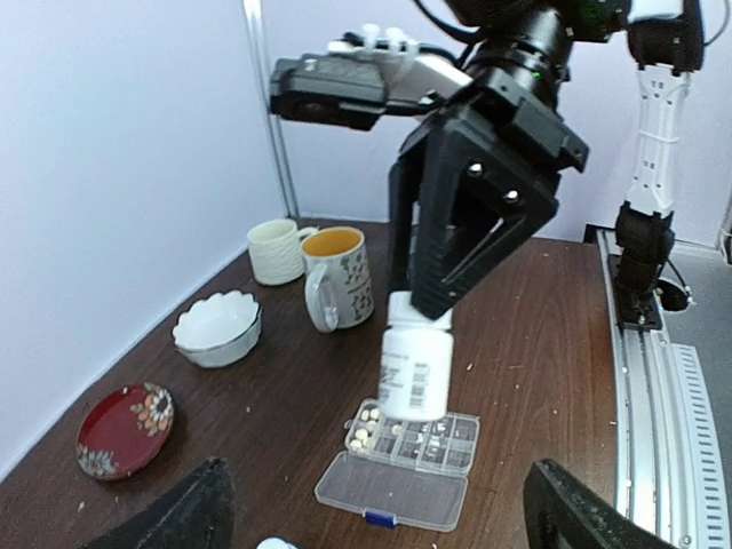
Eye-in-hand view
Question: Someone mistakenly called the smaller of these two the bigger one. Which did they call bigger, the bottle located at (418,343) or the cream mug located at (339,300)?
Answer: the bottle

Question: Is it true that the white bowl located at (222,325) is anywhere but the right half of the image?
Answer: yes

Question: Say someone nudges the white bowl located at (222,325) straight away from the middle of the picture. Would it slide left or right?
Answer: left

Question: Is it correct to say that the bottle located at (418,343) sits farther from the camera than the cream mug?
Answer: no

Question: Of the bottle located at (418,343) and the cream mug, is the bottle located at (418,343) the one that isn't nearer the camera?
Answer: no

